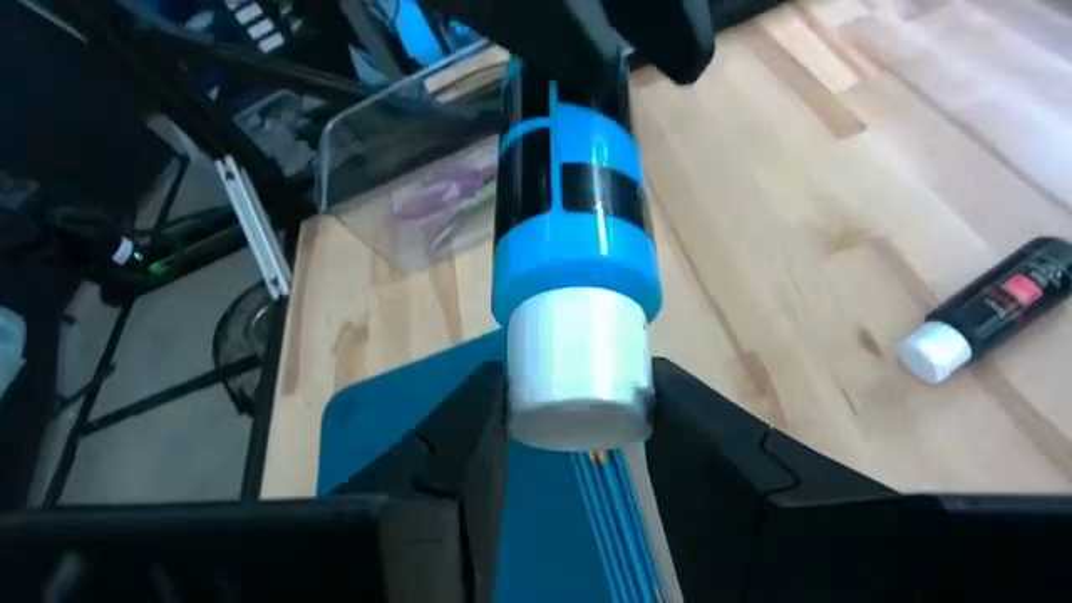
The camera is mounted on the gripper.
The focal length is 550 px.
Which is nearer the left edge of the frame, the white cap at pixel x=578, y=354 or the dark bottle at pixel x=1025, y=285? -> The white cap
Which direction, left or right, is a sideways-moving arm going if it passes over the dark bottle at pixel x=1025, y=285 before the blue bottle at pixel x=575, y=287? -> Left
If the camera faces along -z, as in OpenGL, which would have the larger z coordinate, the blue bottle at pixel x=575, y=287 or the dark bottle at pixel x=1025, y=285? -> The blue bottle
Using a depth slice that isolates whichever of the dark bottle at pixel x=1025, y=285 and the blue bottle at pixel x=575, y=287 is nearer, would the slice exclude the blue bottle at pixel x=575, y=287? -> No
